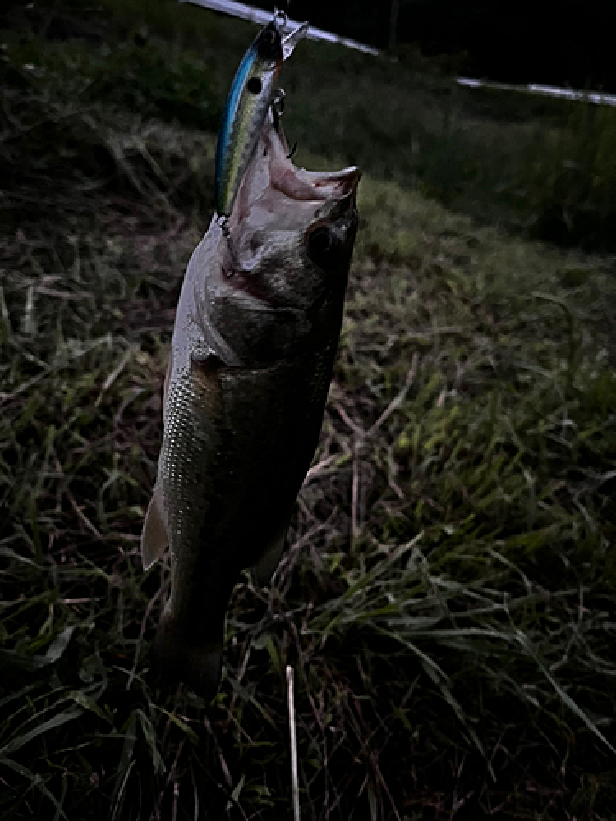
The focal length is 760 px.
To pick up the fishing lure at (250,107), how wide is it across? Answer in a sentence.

In reality, the fishing lure at (250,107) is 19 millimetres wide.

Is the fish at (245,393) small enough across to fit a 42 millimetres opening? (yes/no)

No

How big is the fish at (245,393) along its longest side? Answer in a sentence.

The longest side of the fish at (245,393) is approximately 297 millimetres.

